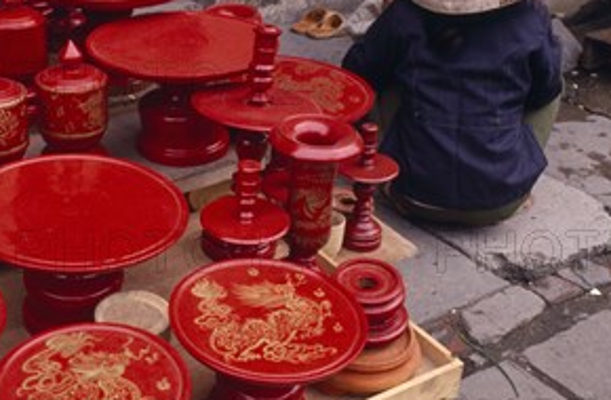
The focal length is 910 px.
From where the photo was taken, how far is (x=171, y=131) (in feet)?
7.16

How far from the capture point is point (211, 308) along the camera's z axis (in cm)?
169

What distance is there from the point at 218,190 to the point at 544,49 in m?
1.70

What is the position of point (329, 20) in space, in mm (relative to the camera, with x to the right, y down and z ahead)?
(140, -1052, 5267)

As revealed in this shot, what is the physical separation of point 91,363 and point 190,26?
1.02m

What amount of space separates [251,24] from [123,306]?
2.95 feet

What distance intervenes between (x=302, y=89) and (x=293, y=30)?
308 cm

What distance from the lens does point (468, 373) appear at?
3250mm

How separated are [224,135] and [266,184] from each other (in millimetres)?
295

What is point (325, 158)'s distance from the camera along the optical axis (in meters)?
1.77

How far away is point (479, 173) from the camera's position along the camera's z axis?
11.9 ft

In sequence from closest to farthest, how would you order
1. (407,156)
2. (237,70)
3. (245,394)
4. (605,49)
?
(245,394)
(237,70)
(407,156)
(605,49)

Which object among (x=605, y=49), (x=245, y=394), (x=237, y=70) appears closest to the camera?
(x=245, y=394)

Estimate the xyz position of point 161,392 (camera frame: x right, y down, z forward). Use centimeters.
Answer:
(-24, 32, 152)

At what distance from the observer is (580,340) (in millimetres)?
3472

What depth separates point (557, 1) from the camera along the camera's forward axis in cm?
443

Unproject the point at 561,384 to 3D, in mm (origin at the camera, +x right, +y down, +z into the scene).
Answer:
(866, 623, 3246)

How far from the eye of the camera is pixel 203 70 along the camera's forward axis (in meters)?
2.03

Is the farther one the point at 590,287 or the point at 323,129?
the point at 590,287

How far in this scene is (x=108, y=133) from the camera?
2.37 metres

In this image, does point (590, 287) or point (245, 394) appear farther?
point (590, 287)

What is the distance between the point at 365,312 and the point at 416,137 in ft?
6.17
